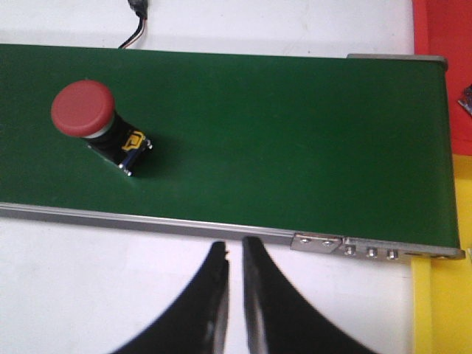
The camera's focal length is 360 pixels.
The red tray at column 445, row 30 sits 38.5cm from the gripper's fingertips.
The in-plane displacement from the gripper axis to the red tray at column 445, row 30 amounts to 21.5cm to the right and 7.2cm up.
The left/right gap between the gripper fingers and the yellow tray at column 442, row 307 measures 16.3cm to the right.
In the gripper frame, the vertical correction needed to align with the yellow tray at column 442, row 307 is 13.6cm down.
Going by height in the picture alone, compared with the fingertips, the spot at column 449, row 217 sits higher.
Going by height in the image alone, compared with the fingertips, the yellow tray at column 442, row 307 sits lower.
